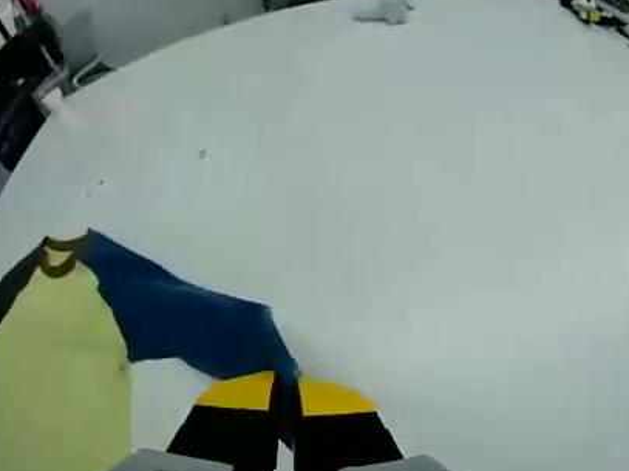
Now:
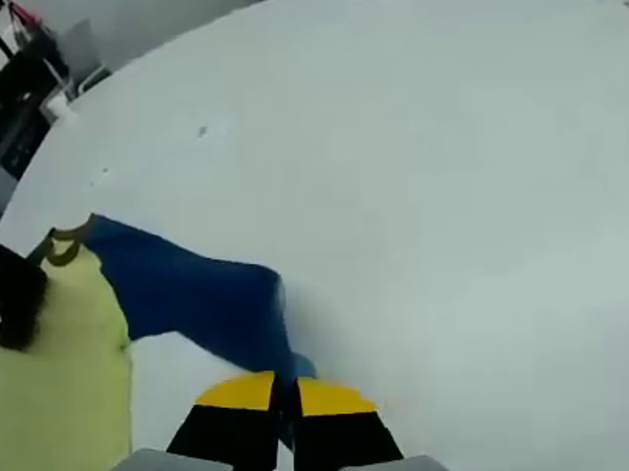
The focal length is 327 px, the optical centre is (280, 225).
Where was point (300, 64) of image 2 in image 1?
[304, 91]
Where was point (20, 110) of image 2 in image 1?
[13, 96]
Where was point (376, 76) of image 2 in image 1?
[379, 114]
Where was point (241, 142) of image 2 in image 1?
[242, 172]
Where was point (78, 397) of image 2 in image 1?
[75, 412]
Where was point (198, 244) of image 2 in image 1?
[194, 276]
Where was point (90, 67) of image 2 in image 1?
[87, 58]
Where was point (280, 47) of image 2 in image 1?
[284, 69]
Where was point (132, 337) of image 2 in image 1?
[131, 359]
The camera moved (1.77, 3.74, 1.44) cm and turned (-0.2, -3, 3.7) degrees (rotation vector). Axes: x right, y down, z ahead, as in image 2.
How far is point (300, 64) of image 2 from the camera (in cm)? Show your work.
Match in image 1: (304, 91)
Lens distortion: too large to triangulate
Estimated depth ≈ 47.1 cm
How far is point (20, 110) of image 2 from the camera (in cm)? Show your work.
Match in image 1: (13, 96)
Lens distortion: too large to triangulate
Estimated depth ≈ 171.2 cm
